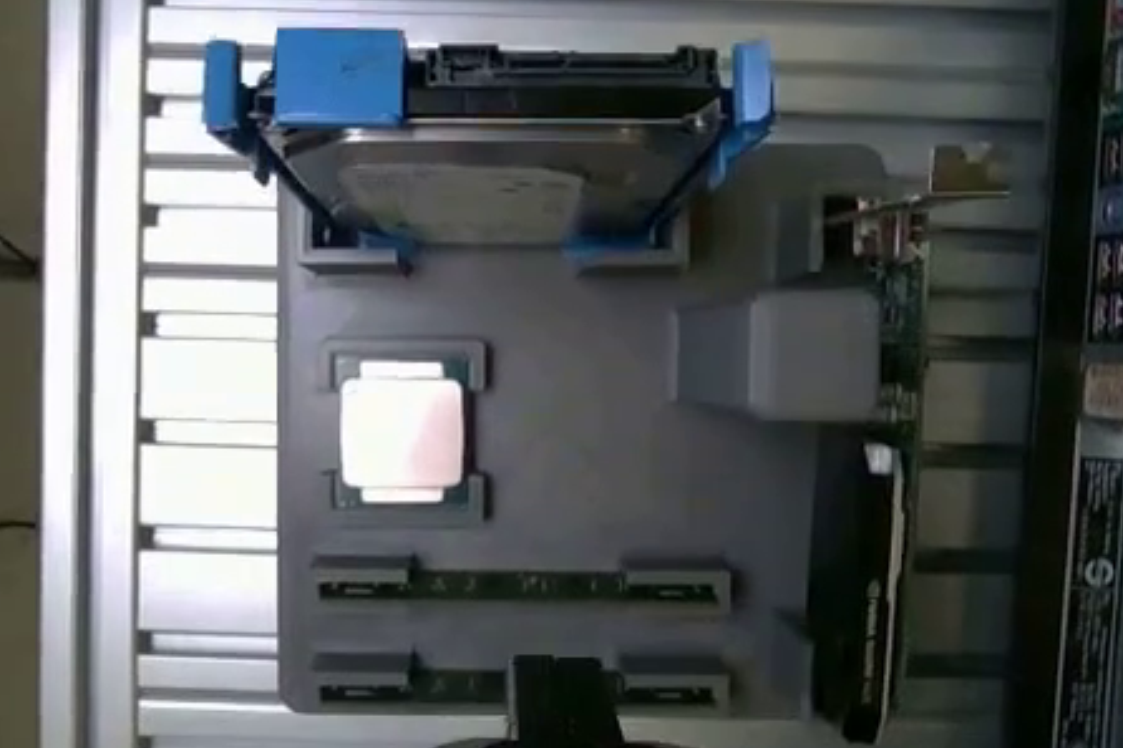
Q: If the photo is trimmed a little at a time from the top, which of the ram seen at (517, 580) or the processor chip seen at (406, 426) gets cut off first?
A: the processor chip
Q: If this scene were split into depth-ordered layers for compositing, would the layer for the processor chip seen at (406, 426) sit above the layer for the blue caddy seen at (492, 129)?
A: no
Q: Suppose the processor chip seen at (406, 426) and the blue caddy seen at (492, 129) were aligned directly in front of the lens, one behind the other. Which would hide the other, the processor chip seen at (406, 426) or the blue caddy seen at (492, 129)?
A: the blue caddy
